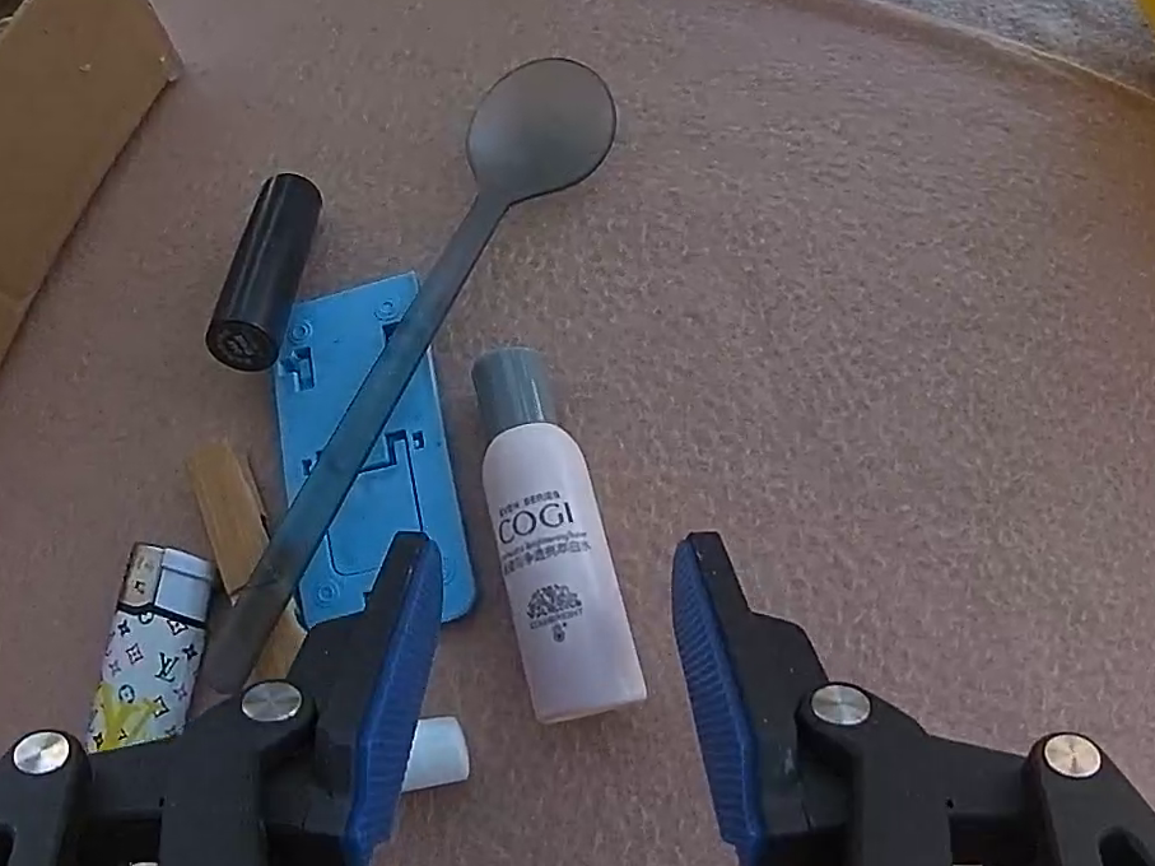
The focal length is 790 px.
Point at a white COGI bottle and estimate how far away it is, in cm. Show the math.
Position in the image: (557, 550)
Opposite edges: (496, 545), (601, 518)
Span in the image = √((601 - 496)² + (545 - 518)²) = 108 px
True span ≈ 1.9 cm
Distance from the camera = focal length × true span / span in the image = 790 × 1.9 / 108 = 13.9 cm
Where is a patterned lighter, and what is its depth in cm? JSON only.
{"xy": [149, 651], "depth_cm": 14.0}
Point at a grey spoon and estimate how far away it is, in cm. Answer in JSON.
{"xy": [451, 276], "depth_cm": 16.9}
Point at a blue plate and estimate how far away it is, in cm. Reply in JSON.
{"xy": [371, 447], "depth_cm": 15.5}
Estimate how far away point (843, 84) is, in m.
0.198
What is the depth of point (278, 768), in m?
0.070
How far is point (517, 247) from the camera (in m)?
0.184
